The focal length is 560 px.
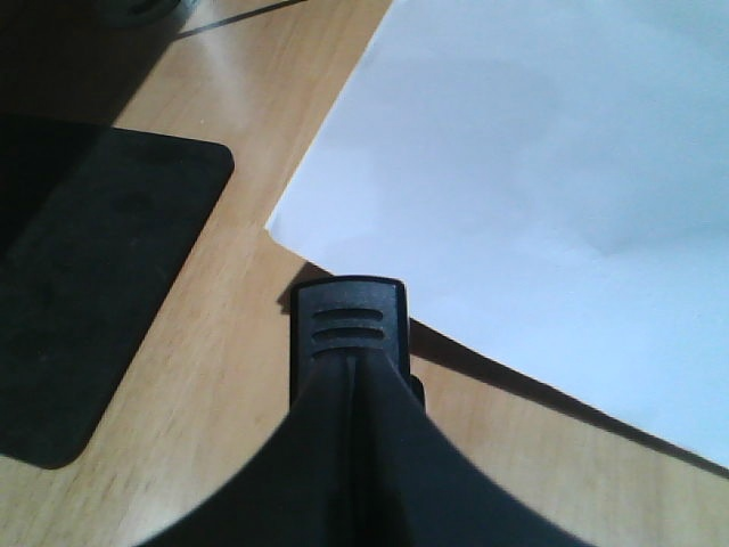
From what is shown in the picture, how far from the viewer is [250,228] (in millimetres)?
285

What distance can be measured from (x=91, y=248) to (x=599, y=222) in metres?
0.243

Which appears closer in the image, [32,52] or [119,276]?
[119,276]

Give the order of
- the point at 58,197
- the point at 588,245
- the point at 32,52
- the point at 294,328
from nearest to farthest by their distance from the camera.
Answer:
the point at 294,328
the point at 588,245
the point at 58,197
the point at 32,52

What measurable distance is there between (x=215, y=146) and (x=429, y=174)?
133 mm

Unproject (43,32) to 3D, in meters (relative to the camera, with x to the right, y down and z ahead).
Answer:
(-0.244, -0.175, 0.448)

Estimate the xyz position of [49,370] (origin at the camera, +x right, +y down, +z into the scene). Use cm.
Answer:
(-13.4, 5.3, 25.2)

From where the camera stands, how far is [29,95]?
1.309 feet

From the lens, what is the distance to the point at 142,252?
284mm

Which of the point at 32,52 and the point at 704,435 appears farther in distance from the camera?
the point at 32,52

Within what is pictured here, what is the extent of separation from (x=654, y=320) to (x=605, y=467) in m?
0.060

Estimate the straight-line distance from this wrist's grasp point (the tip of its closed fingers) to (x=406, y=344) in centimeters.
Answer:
2.4

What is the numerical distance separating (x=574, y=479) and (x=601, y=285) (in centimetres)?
7.2

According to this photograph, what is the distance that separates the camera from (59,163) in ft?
1.101

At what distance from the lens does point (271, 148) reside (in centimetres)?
32.2

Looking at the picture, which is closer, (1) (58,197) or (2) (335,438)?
(2) (335,438)

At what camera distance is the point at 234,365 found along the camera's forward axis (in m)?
0.242

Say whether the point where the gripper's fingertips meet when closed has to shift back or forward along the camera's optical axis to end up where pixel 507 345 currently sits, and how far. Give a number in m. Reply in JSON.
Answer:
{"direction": "forward", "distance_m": 0.102}

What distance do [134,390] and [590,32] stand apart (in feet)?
0.922

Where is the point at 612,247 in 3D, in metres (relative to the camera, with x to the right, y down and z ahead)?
(0.104, -0.002, 0.224)

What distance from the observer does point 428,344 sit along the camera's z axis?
0.761ft

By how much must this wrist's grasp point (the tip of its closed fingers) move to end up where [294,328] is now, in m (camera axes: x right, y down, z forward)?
(-0.015, -0.010, 0.026)

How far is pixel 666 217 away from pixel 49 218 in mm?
304

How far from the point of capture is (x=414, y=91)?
26.0cm

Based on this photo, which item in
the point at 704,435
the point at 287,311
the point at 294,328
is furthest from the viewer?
the point at 287,311

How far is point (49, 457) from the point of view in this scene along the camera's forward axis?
0.752 ft

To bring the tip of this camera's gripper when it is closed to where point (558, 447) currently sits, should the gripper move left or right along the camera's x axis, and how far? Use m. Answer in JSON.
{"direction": "right", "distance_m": 0.074}
